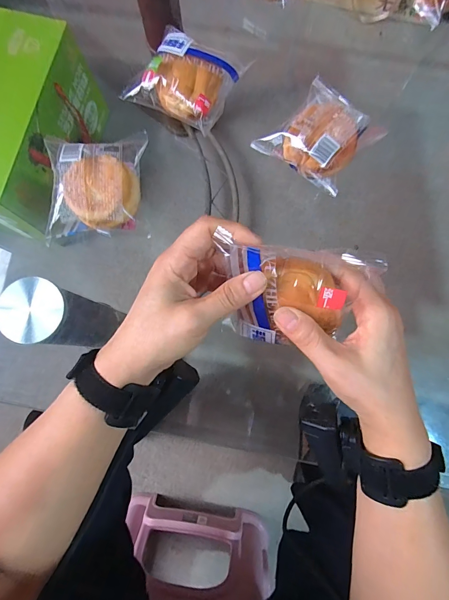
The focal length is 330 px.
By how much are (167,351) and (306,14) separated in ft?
3.94

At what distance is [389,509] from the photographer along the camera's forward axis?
242 mm

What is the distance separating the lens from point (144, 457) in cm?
76.6

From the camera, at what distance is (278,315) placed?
0.760 ft

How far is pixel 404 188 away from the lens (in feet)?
2.74

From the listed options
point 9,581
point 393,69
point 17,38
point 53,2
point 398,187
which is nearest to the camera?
point 9,581

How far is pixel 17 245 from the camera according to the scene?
70.0 centimetres

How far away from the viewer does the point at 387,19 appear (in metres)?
0.95

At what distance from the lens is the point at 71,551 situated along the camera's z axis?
0.28m

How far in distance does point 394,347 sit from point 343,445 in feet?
0.32

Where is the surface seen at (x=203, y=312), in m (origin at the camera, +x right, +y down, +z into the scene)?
(-0.014, 0.009, 0.219)

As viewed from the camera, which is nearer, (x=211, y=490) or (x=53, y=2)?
(x=211, y=490)

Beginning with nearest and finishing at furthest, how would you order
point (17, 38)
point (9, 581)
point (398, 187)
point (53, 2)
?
point (9, 581) → point (17, 38) → point (398, 187) → point (53, 2)

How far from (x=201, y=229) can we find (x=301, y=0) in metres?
1.14

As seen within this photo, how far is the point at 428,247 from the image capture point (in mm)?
818

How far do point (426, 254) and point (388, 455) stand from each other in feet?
2.40

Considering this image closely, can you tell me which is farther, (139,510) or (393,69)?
(393,69)

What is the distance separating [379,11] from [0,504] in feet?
4.44

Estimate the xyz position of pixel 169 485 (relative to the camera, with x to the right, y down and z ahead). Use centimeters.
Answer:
(-12.7, 42.8, 75.9)

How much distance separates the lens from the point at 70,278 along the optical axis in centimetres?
84.2

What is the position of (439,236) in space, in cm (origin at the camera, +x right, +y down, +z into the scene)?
(54.2, -16.1, 83.1)

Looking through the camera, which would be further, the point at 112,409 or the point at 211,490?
the point at 211,490

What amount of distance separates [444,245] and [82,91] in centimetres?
95.4
